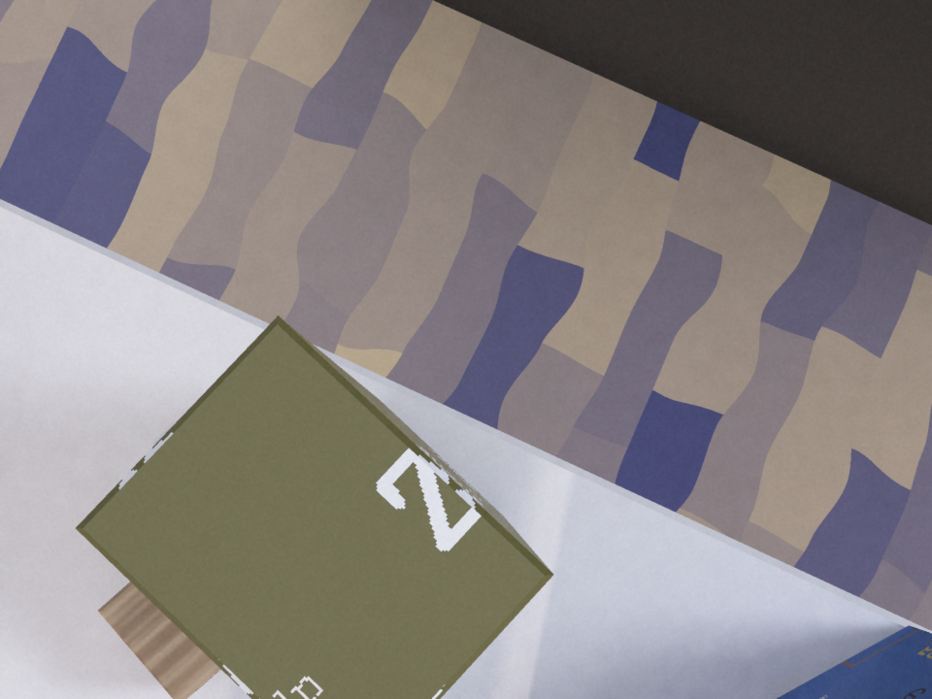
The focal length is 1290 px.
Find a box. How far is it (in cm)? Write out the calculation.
Position in the image: (314, 537)
Edges: (179, 418), (455, 681)
Size in the image = sqrt((455 - 179)^2 + (681 - 418)^2) = 381 px
True size: about 4.3 cm
Depth = focal length * true size / size in the image = 1290 * 4.3 / 381 = 14.6 cm
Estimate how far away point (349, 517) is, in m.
0.15
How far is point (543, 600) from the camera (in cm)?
33.1
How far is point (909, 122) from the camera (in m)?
0.92
